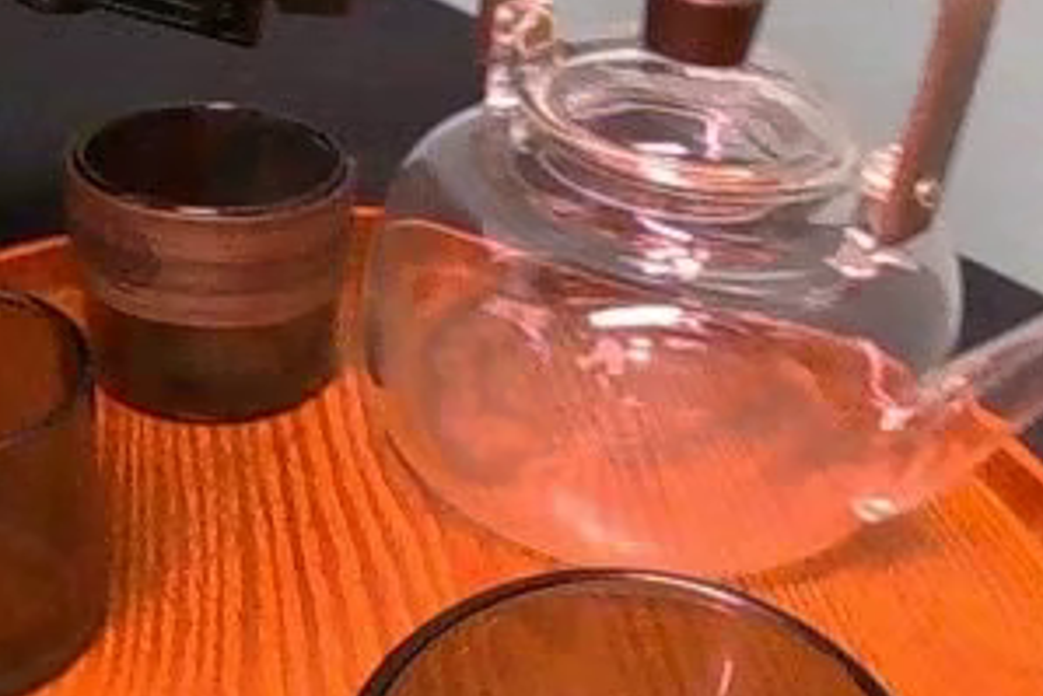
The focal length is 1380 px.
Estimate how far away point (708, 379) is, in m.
0.29
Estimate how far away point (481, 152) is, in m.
0.32
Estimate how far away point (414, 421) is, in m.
0.32
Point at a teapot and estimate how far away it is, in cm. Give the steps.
Position in the image: (659, 316)
Edges: (386, 200), (986, 35)
Size in the image = √((986 − 386)² + (200 − 35)²) = 622 px
Physical size ≈ 14.1 cm
Depth = focal length × physical size ÷ size in the image = 1380 × 14.1 ÷ 622 = 31.3 cm
